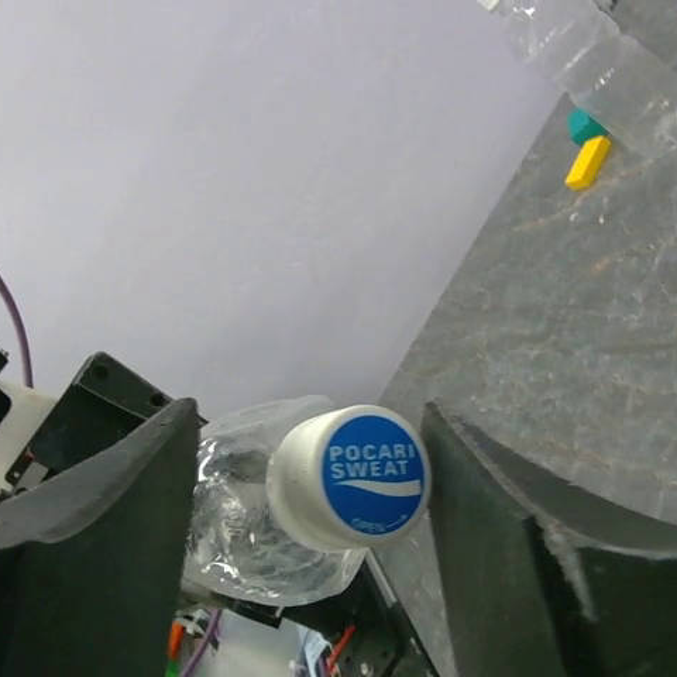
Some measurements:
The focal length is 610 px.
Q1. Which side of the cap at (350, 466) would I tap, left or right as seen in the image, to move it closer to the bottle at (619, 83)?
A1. left

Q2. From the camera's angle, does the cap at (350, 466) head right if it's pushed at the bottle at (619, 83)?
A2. yes

